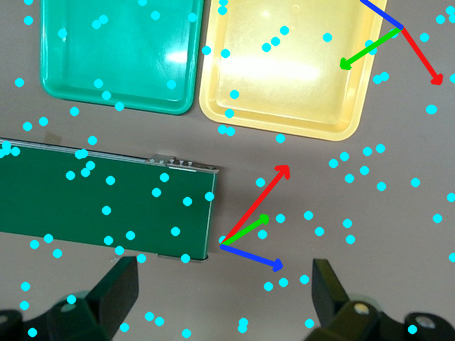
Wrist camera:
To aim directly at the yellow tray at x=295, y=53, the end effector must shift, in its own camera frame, up.
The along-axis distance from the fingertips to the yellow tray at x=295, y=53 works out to 350 mm.
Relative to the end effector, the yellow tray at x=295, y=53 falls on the right.
